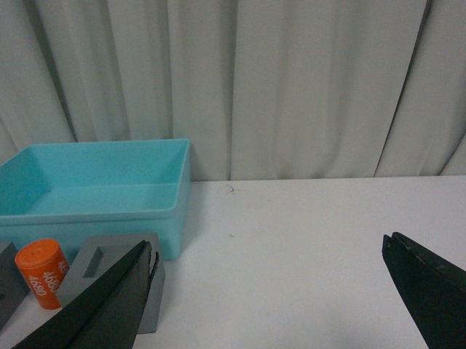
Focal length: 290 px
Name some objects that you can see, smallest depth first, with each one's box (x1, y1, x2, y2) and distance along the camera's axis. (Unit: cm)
orange cup: [15, 238, 69, 309], 33.2 cm
gray box: [56, 233, 165, 334], 34.9 cm
gray box: [0, 242, 29, 330], 35.9 cm

